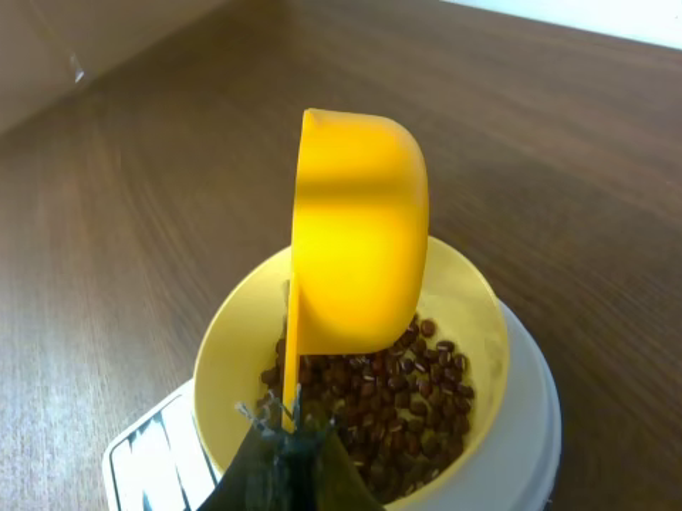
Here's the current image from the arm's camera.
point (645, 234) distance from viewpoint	26.9 centimeters.
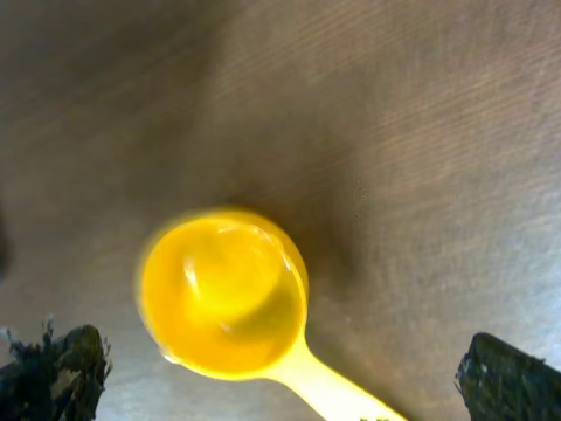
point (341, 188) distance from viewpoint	15.4 centimeters.
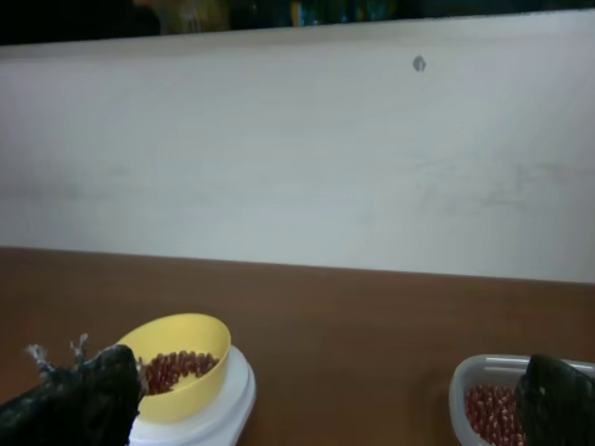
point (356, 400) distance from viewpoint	43.1 centimeters.
